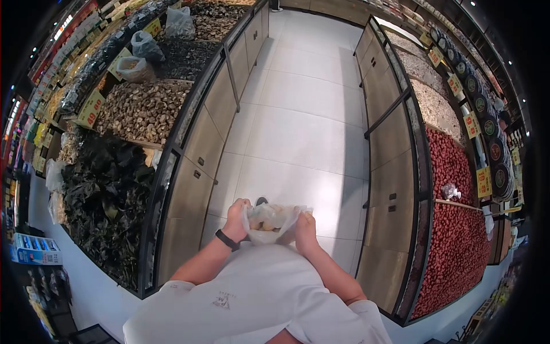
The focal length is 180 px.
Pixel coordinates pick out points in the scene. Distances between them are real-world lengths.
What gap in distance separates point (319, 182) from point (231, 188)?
0.823 m

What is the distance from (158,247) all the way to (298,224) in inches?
29.40

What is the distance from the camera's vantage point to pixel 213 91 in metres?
1.036

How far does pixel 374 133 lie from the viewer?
150.7cm

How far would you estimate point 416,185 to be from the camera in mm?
823

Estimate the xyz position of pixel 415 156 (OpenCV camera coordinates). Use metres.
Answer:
(0.994, -0.135, 0.868)

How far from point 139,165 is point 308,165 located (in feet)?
4.633

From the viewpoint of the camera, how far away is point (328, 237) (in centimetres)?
142.7

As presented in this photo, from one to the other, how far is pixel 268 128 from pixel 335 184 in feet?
2.824

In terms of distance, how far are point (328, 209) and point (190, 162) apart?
123.3cm

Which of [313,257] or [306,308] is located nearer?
[306,308]

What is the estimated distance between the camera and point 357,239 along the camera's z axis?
4.744ft

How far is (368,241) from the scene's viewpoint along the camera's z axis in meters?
1.257

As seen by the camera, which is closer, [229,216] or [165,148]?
[229,216]

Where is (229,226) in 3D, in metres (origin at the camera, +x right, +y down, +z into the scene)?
(-0.101, 0.132, 0.445)

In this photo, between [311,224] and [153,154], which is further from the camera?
[153,154]

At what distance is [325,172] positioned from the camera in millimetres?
1652

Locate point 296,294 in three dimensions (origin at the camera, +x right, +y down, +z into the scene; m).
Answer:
(0.053, 0.217, 0.266)

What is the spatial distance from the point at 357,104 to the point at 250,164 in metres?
1.489

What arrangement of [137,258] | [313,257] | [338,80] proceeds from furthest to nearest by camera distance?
[338,80] > [137,258] > [313,257]

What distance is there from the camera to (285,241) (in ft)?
1.755

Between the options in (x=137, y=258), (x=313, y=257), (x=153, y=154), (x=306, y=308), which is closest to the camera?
(x=306, y=308)

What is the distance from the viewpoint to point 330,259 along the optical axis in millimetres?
415
